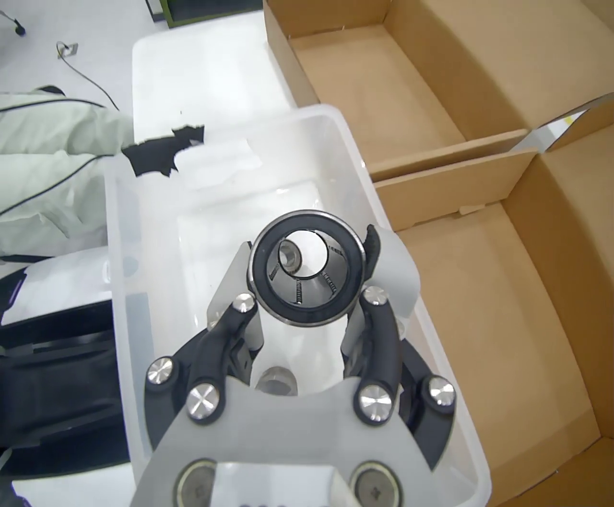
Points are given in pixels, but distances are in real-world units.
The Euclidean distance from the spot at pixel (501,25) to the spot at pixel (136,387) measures 0.517 m.
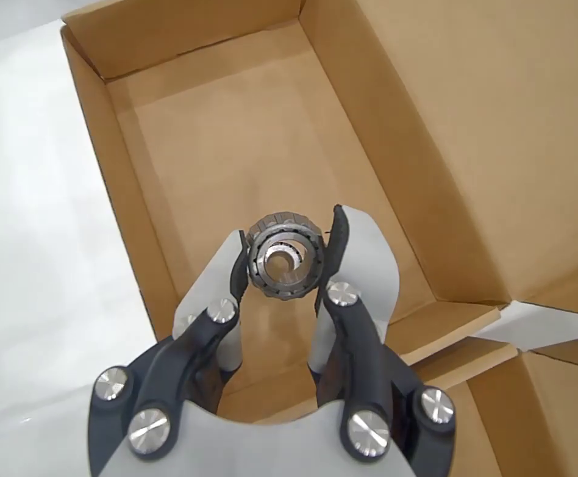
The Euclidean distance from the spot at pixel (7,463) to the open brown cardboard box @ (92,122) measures 0.277 m.
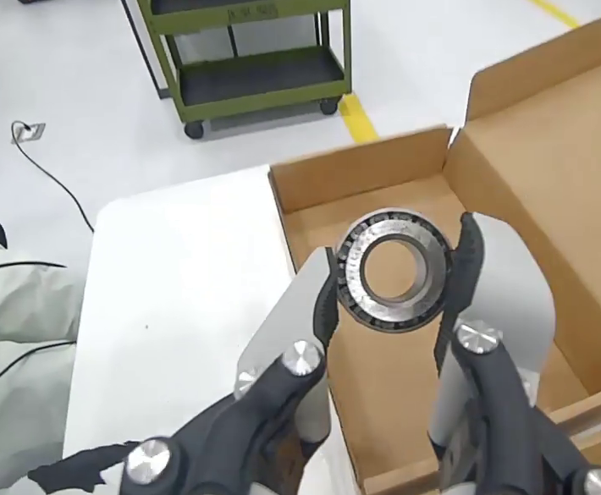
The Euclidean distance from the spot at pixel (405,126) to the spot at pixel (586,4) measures 1.318 m.
